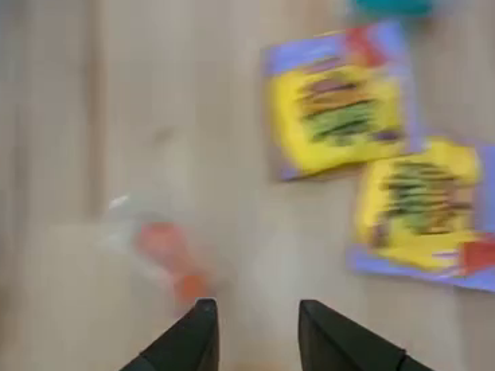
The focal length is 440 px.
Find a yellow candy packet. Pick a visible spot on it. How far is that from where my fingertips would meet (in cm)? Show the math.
Where the fingertips would meet: pixel (260, 318), depth ≈ 11.0 cm
Yellow candy packet: pixel (340, 82), depth ≈ 23.3 cm
Ahead = object depth − fingertip depth = 23.3 − 11.0 = 12.3 cm
Right of the fingertips ≈ 5.5 cm
Down from the fingertips ≈ -10.5 cm
Straight-line distance = √(ahead² + right² + down²) = √(12.3² + 5.5² + (-10.5)²) = 17.1 cm
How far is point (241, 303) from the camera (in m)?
0.224
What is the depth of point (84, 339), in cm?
22.1
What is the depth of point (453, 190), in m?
0.221
